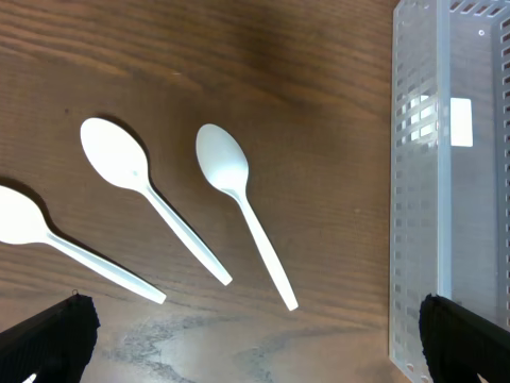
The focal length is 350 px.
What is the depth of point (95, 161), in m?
0.272
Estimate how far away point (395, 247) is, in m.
0.289
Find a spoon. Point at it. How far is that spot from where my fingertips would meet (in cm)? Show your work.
Where the fingertips would meet: pixel (250, 314), depth ≈ 9.5 cm
Spoon: pixel (222, 160), depth ≈ 28.6 cm
Forward = object depth − fingertip depth = 28.6 − 9.5 = 19.1 cm
Right of the fingertips ≈ -2.5 cm
Down from the fingertips ≈ -6.0 cm
Distance = √(forward² + right² + down²) = √(19.1² + (-2.5)² + (-6.0)²) = 20.2 cm
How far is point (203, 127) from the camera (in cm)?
29.1
